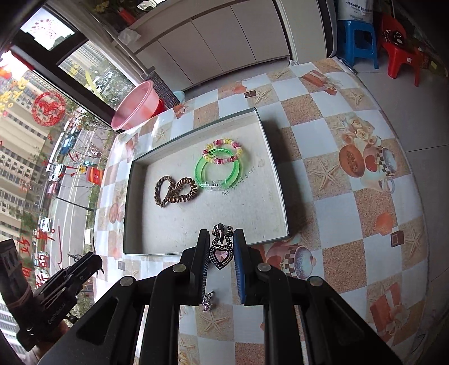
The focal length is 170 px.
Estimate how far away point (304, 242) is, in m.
0.199
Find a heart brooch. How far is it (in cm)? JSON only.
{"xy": [222, 253], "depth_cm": 12.2}
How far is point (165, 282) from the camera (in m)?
0.065
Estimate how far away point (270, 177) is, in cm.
24.6
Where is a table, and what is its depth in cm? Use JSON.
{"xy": [351, 213], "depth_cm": 18.0}
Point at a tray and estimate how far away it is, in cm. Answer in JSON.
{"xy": [276, 180], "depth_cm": 22.0}
